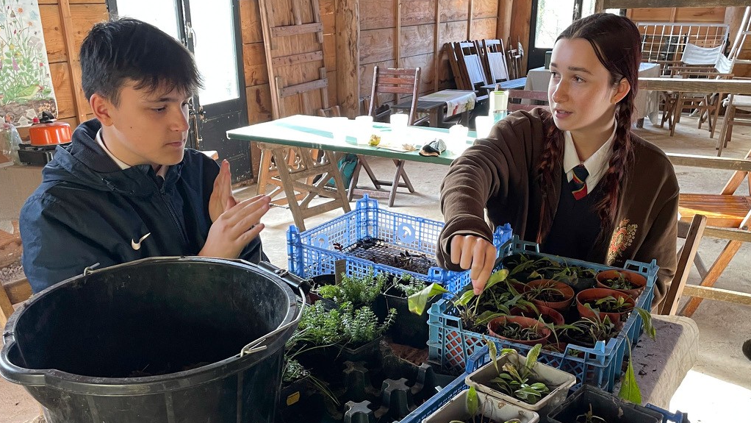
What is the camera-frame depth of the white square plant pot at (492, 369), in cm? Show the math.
Opposite edges: (465, 379), (575, 382)
Physical span across the view ≈ 19.6 cm
Span in pixels = √((575 - 465)² + (382 - 379)²) = 110 px
Focal length ≈ 660 px
Depth = focal length · physical span / span in pixels = 660 · 19.6 / 110 = 117.6 cm
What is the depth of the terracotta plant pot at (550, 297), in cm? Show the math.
Opposite edges: (525, 286), (572, 299)
Physical span across the view ≈ 11.3 cm
Span in pixels = √((572 - 525)² + (299 - 286)²) = 49 px
Depth = focal length · physical span / span in pixels = 660 · 11.3 / 49 = 152.2 cm
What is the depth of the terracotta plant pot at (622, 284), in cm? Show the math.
Opposite edges: (597, 273), (643, 288)
Physical span across the view ≈ 11.9 cm
Span in pixels = √((643 - 597)² + (288 - 273)²) = 48 px
Depth = focal length · physical span / span in pixels = 660 · 11.9 / 48 = 163.6 cm
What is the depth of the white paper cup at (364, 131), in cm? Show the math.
Opposite edges: (363, 115), (363, 144)
Physical span across the view ≈ 19.0 cm
Span in pixels = 144 - 115 = 29 px
Depth = focal length · physical span / span in pixels = 660 · 19.0 / 29 = 432.4 cm
